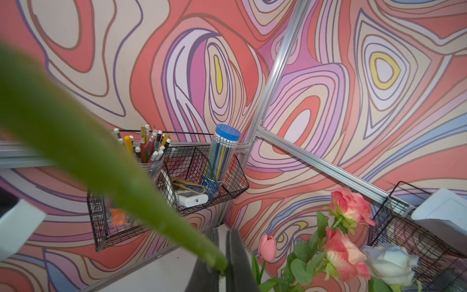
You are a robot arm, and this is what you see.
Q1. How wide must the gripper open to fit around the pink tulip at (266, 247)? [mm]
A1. Approximately 39 mm

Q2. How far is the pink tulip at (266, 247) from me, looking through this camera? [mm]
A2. Approximately 338 mm

